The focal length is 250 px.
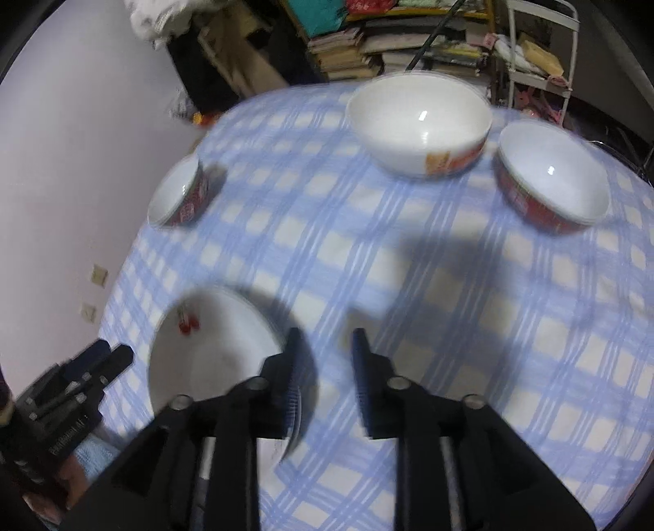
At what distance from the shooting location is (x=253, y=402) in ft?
0.228

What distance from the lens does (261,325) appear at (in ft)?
0.622

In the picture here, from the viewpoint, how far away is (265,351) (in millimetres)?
200

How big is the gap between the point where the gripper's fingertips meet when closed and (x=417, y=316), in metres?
0.080

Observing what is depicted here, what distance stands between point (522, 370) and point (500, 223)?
0.119 metres

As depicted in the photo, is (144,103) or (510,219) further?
(144,103)

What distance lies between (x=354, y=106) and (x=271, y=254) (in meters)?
0.166

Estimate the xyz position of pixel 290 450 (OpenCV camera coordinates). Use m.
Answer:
(-0.031, 0.152, 0.172)

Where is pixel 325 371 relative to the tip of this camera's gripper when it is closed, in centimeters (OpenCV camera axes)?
(-0.2, 4.3, 6.0)

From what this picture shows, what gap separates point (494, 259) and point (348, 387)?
0.151 metres

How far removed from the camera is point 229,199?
11.80 inches

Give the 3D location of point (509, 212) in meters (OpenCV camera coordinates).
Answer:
(0.158, -0.051, 0.171)

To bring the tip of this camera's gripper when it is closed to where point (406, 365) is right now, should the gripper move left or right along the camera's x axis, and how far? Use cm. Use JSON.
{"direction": "right", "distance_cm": 5.6}

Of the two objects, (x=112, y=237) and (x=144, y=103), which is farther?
(x=112, y=237)

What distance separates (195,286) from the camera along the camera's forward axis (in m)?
0.273

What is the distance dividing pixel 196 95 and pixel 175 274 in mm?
940

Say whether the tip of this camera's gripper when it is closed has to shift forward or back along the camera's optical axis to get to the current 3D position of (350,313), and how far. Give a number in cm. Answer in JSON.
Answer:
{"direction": "forward", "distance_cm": 6.8}

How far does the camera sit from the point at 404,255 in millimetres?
194

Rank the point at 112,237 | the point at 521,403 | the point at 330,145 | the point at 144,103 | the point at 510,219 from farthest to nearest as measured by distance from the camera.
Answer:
the point at 112,237
the point at 144,103
the point at 330,145
the point at 510,219
the point at 521,403

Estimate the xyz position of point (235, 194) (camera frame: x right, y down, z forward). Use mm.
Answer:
(-117, -99, 299)

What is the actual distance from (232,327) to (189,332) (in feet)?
0.189

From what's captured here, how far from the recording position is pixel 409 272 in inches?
7.40

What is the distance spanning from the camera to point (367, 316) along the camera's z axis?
0.625ft

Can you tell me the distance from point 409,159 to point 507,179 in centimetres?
8.3

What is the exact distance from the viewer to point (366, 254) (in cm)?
20.7

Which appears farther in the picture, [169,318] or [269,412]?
[169,318]

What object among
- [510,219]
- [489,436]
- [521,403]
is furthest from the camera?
[510,219]
